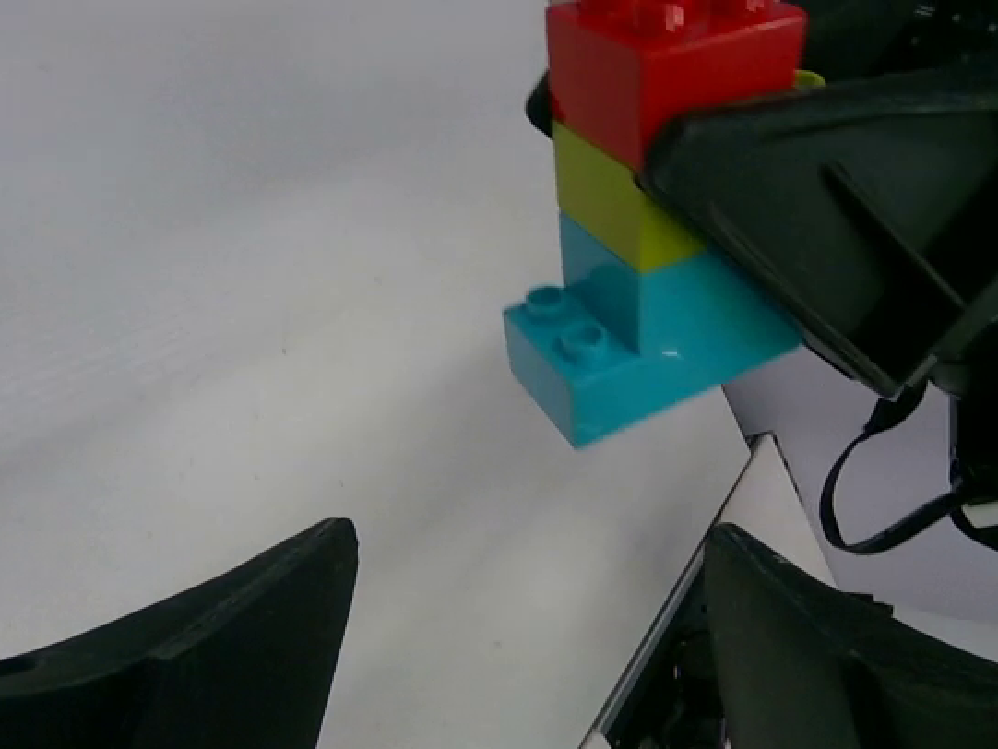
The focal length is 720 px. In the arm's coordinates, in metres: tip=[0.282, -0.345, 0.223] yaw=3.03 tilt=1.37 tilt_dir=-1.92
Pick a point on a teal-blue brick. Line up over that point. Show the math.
Teal-blue brick: pixel (609, 349)
Going straight down, the gripper lands at: (138, 621)
Gap right in the image ≈ -0.002 m
Gap up in the image ≈ 0.034 m
Image right, in the arm's axes = (cos(yaw), sin(yaw)) = (cos(3.03), sin(3.03)) = (-0.994, 0.111)
Image up, in the arm's axes = (-sin(yaw), cos(yaw)) = (-0.111, -0.994)
Move = gap right · image right + gap up · image up = -0.002 · (-0.994, 0.111) + 0.034 · (-0.111, -0.994) = (-0.002, -0.034) m
Goal = tip + move = (0.282, -0.345) + (-0.002, -0.034) = (0.280, -0.379) m
Length of the move = √((-0.002)² + (-0.034)²) = 0.034 m
Already lined up (within 0.02 m)? 0.034 ≥ 0.02, so no
